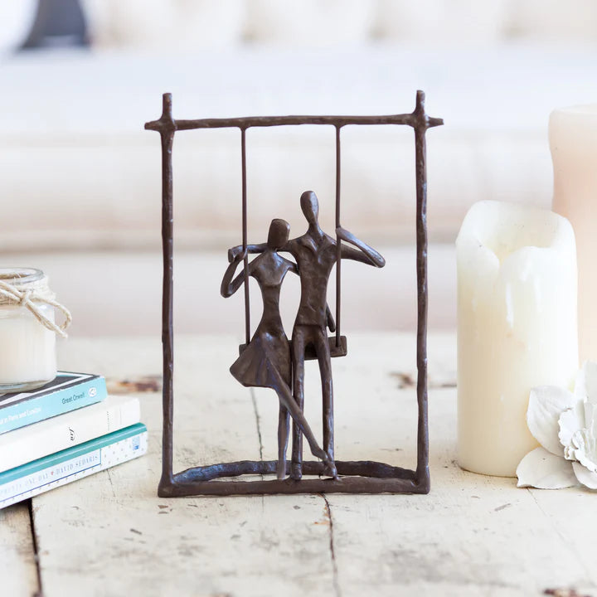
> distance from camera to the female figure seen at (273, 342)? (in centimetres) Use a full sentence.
In camera coordinates, the female figure seen at (273, 342) has a depth of 89.1 centimetres.
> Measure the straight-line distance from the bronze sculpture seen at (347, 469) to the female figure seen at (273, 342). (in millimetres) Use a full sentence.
Measured in 3D, the distance from the bronze sculpture seen at (347, 469) to the female figure seen at (273, 342) is 100 millimetres.
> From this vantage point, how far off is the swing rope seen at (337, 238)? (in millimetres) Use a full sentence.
From the viewpoint of this photo, the swing rope seen at (337, 238) is 872 millimetres away.
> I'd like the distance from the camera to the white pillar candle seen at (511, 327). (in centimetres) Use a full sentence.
The distance between the lens and the white pillar candle seen at (511, 327) is 92.2 centimetres.
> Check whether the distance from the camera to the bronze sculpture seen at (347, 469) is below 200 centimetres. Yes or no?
Yes.
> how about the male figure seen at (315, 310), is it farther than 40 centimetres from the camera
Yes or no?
Yes.
